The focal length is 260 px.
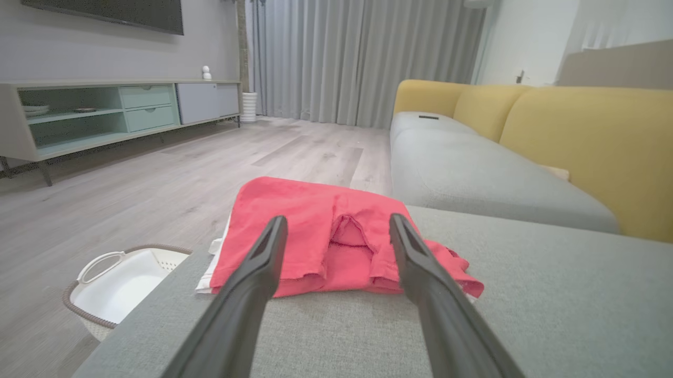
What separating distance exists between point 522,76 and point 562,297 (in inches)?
93.94

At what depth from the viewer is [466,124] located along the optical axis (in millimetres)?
2207

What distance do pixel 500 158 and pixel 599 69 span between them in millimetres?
921

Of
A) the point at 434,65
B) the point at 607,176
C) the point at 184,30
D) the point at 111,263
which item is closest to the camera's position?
the point at 111,263

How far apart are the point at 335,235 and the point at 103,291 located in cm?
65.2

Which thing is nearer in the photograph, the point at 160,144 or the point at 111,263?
the point at 111,263

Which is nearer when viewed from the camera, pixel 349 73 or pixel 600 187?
pixel 600 187

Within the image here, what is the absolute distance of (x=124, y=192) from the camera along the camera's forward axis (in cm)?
128.0

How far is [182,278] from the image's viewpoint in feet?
1.035

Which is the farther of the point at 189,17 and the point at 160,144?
the point at 189,17

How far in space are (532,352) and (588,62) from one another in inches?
73.63

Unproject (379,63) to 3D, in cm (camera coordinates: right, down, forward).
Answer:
(60.0, -188.5, 349.4)

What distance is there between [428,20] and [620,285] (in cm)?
384.6

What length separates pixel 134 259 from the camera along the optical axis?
0.671 metres

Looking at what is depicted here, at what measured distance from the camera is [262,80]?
3.827m

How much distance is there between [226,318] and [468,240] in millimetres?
410

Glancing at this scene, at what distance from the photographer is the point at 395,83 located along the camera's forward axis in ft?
11.680

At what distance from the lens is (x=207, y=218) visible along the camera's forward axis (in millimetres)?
1133

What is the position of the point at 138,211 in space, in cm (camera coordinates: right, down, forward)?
(-89.3, 5.0, 113.6)

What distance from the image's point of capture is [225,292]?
70mm

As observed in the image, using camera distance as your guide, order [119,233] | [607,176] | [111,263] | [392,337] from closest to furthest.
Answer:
[392,337], [111,263], [607,176], [119,233]

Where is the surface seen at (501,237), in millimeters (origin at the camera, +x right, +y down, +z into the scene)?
(269, 60, 412)

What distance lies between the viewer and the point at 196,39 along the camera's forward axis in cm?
256.1
